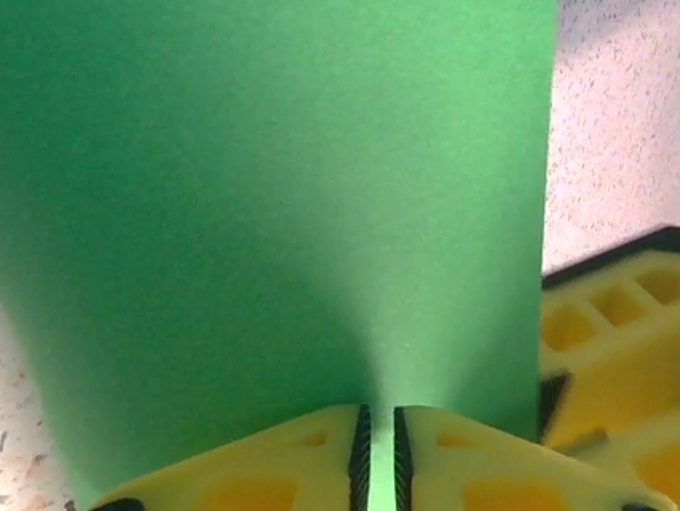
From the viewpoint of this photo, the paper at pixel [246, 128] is 2.8 in away.
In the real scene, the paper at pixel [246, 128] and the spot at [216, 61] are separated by 0.3 in, point to point.
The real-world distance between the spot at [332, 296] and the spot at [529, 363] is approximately 1.6 in.
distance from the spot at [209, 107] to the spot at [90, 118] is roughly 0.5 in
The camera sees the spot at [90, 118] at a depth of 2.7 in.
